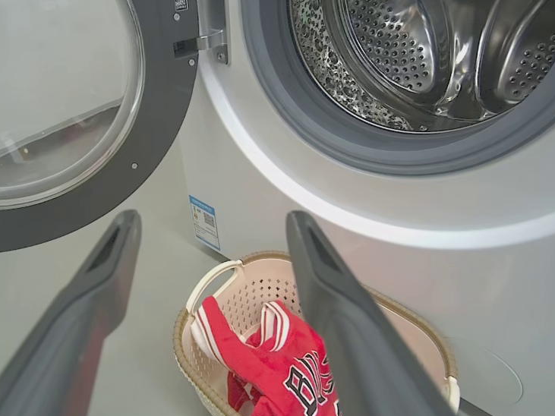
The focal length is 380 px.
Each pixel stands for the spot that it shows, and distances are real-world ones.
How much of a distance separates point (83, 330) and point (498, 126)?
1.142 feet

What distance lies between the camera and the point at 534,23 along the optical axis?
1.812ft

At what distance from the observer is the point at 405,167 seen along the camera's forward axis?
1.295 ft

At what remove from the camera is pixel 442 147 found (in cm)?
36.5

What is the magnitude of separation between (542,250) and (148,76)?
39.0 centimetres

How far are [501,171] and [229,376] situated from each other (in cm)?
35.3

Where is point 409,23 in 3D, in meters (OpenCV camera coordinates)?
(0.214, -0.303, 0.652)

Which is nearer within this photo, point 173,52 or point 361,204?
point 173,52

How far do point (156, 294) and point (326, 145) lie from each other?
38.9 cm

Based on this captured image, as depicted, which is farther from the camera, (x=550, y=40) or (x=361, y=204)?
(x=550, y=40)

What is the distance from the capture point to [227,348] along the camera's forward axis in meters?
0.406

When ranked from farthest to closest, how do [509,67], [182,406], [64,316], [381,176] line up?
1. [509,67]
2. [182,406]
3. [381,176]
4. [64,316]

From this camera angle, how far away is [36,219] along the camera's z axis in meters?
0.366

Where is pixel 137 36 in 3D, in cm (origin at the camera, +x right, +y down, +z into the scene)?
(-13.7, -17.1, 34.4)

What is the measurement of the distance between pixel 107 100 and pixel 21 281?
472 mm

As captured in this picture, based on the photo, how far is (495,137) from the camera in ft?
1.100

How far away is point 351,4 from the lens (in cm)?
67.3

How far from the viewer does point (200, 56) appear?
0.450m

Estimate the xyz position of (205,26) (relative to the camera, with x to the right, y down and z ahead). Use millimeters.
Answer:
(-81, -209, 413)

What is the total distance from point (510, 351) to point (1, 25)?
566mm

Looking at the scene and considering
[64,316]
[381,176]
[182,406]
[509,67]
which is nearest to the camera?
[64,316]

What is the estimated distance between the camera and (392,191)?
0.420 meters
